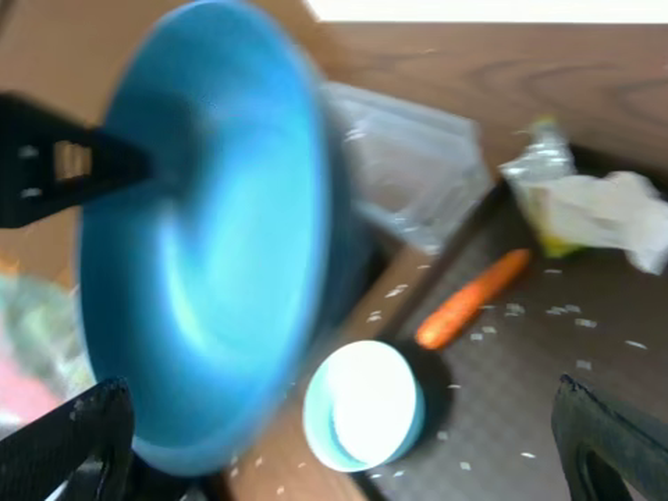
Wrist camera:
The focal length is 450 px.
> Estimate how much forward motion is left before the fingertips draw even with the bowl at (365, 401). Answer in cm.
Approx. 27.5 cm.
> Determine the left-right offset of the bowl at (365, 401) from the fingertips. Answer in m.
About 0.017 m to the right, I think.
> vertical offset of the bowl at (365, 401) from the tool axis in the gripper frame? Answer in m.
The gripper should go 0.255 m down.
